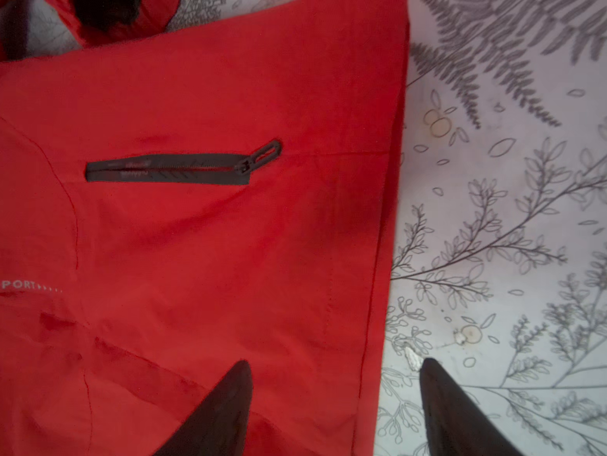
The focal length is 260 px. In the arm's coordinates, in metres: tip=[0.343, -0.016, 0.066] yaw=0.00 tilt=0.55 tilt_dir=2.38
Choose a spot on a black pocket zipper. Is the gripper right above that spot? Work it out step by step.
Black pocket zipper: pixel (208, 169)
Spot straight below the gripper: (375, 320)
Gap right in the picture ≈ -0.098 m
Gap up in the picture ≈ 0.078 m
Picture right, in the arm's axes = (cos(yaw), sin(yaw)) = (cos(0.00), sin(0.00)) = (1.000, 0.000)
Picture up, in the arm's axes = (-sin(yaw), cos(yaw)) = (0.000, 1.000)
Move = gap right * picture right + gap up * picture up = -0.098 * (1.000, 0.000) + 0.078 * (0.000, 1.000) = (-0.098, 0.078) m
New position = tip + move = (0.343, -0.016) + (-0.098, 0.078) = (0.245, 0.062) m
Length of the move = sqrt((-0.098)^2 + 0.078^2) = 0.125 m
Lined up (within 0.02 m)? 0.125 >= 0.02, so no
